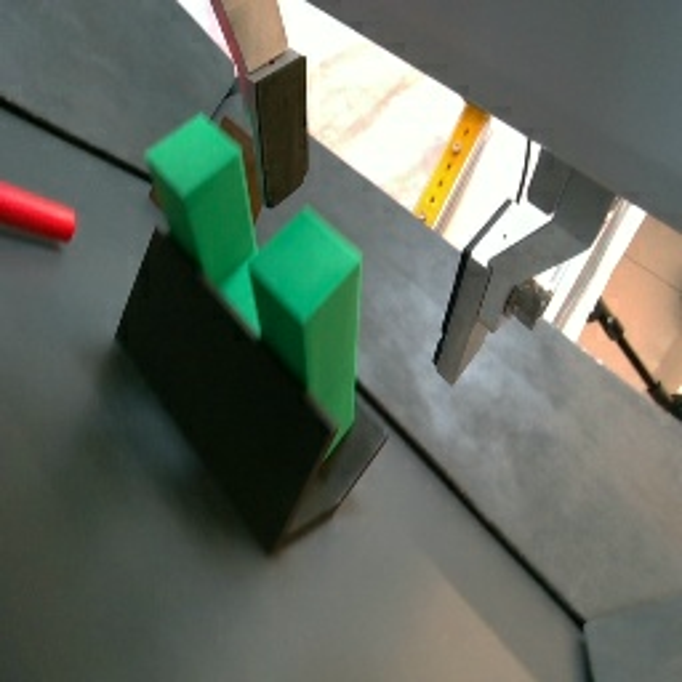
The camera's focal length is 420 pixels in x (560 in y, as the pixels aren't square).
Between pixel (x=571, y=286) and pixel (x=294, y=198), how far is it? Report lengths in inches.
The direct distance between pixel (x=294, y=198) and pixel (x=571, y=286) works out to 13.8 inches.
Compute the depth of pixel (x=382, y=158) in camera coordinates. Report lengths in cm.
Pixel (x=382, y=158) has a depth from the camera of 63.4 centimeters.
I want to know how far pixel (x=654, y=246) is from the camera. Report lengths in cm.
From where the picture was taken, pixel (x=654, y=246) is about 356.2 centimeters away.
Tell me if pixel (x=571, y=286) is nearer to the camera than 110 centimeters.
Yes
